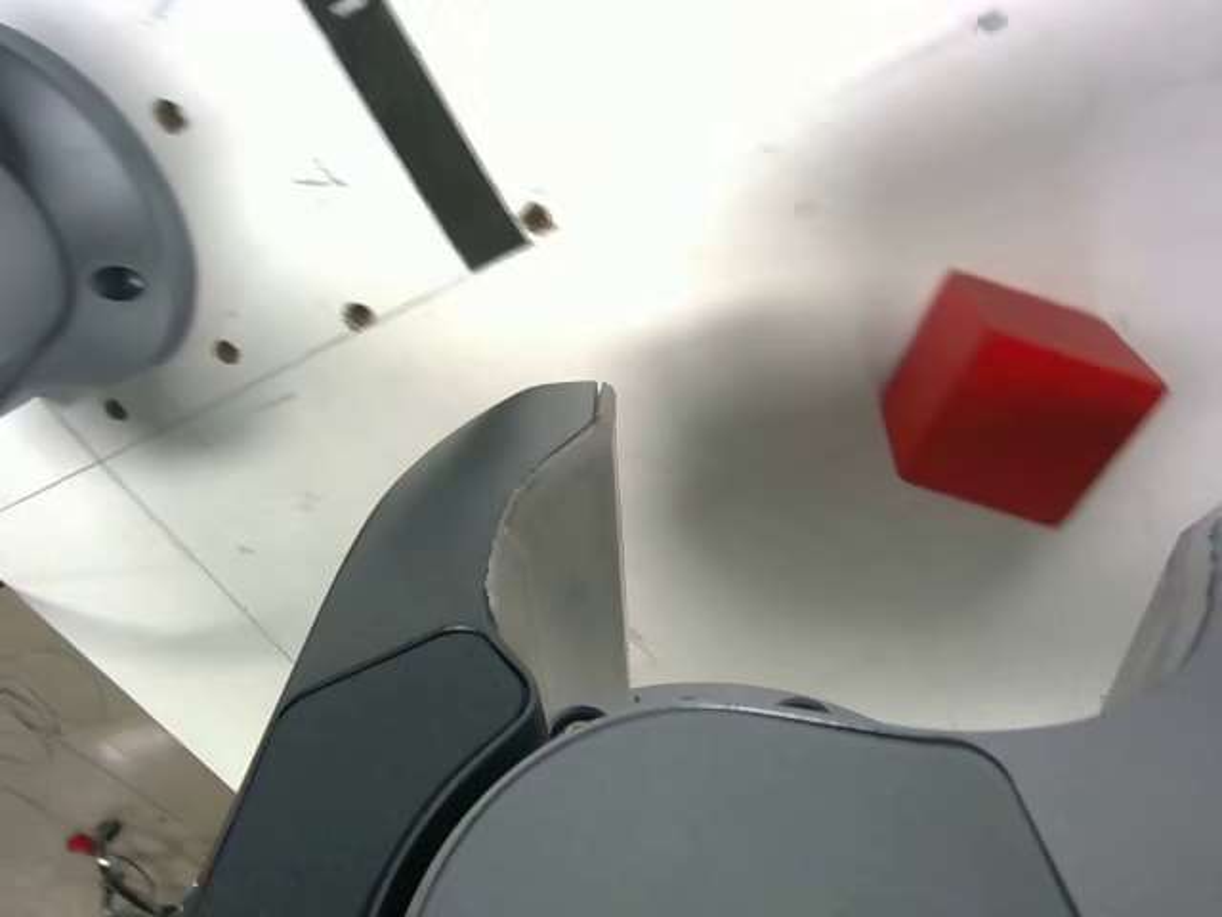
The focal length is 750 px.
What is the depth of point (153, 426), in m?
0.262
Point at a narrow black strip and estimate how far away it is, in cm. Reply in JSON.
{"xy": [422, 132], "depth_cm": 18.9}
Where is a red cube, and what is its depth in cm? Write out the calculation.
Position in the image: (1020, 398)
Edge pixels: (899, 364), (1127, 440)
Size in pixels = sqrt((1127 - 899)**2 + (440 - 364)**2) = 240 px
Physical size ~ 5.4 cm
Depth = focal length * physical size / size in pixels = 750 * 5.4 / 240 = 16.9 cm
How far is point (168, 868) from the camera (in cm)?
204.9
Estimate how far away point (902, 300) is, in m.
0.191
